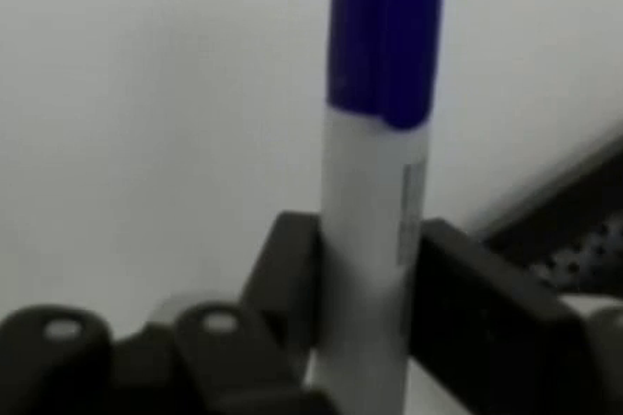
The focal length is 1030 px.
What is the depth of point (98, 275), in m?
0.259
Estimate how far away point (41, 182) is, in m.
0.252
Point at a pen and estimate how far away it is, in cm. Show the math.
Position in the image: (380, 182)
Endpoints: (322, 154), (426, 162)
Size in pixels = sqrt((426 - 322)**2 + (162 - 154)**2) = 104 px
Actual size ~ 1.5 cm
Distance = focal length * actual size / size in pixels = 1030 * 1.5 / 104 = 14.9 cm
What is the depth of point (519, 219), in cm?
26.3
